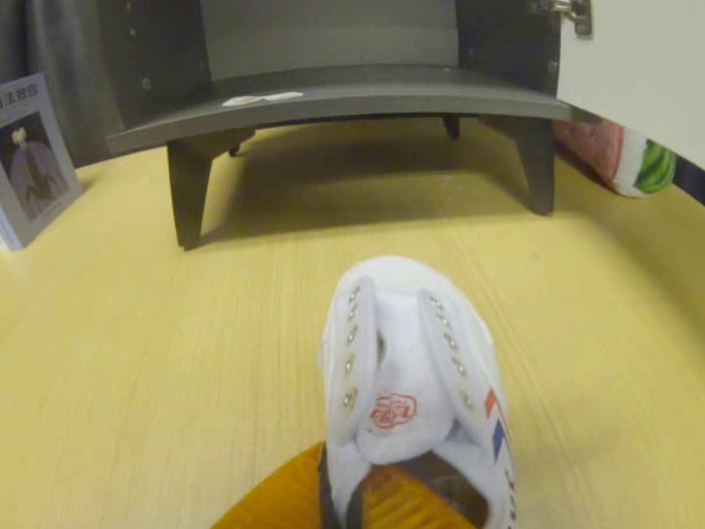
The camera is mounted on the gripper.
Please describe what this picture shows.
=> An orange gripper is at the heel of a white shoe without laces on a yellow wooden surface, in front of an open dark grey cabinet on legs, with a book to the left and a watermelon-patterned object to the right.
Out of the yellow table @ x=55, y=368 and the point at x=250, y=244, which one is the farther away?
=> the point at x=250, y=244
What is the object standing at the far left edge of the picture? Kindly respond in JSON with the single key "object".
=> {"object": "book"}
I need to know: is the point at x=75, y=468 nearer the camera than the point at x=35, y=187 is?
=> yes
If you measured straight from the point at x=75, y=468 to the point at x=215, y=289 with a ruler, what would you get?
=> 0.174 meters
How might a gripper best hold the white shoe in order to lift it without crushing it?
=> Gently pinch the heel's upper edge.
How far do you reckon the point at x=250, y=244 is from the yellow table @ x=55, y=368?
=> 0.198 meters
